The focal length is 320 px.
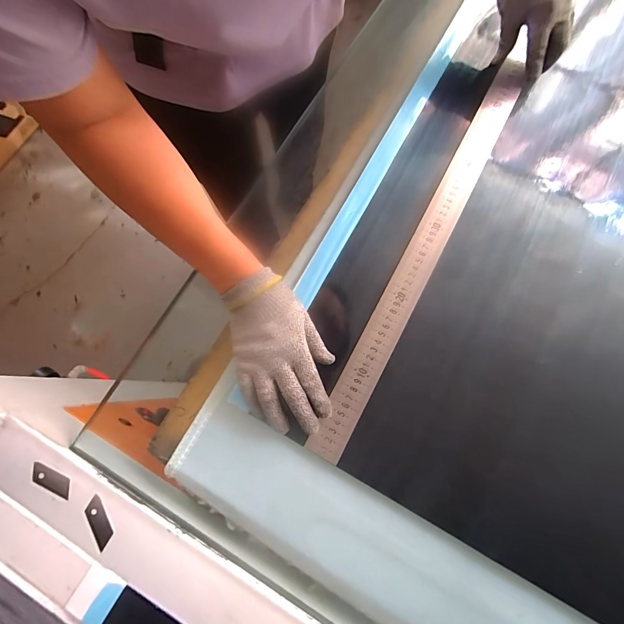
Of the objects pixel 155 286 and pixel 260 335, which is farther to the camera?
pixel 155 286

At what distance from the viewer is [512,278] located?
1.260ft

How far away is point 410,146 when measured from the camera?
0.411m

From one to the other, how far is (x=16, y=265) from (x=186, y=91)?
4.066 ft

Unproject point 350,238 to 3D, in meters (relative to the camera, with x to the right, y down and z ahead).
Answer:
(0.048, -0.092, 0.393)

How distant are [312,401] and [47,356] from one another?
1.194 meters

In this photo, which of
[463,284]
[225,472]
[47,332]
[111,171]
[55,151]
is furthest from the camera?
[55,151]

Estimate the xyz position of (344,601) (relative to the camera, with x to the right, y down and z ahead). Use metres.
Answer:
(0.035, 0.306, 0.333)

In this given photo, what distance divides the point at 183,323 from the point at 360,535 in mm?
977

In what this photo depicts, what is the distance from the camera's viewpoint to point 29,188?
4.105 feet

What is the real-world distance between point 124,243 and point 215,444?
112.3cm

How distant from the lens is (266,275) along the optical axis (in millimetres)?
334

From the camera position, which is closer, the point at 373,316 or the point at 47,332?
the point at 373,316

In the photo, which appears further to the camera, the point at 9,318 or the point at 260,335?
the point at 9,318

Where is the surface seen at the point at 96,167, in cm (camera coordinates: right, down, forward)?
(-19.8, -13.3, 29.0)

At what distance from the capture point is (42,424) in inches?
13.67

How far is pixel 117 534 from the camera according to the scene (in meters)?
0.311

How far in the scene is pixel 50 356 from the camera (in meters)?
1.096

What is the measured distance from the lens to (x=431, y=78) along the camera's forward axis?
0.431 m

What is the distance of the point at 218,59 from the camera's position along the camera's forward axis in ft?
1.158

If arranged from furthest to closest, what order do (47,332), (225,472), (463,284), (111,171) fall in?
1. (47,332)
2. (463,284)
3. (225,472)
4. (111,171)

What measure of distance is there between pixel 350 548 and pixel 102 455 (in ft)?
0.941

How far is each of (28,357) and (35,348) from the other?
0.037 m
